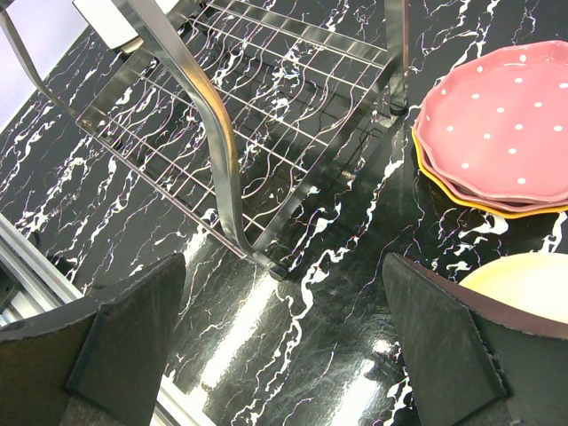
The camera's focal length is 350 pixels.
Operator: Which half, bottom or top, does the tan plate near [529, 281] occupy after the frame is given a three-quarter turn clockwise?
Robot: Top
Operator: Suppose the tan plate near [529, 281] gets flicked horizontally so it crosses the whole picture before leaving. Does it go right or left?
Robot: Left
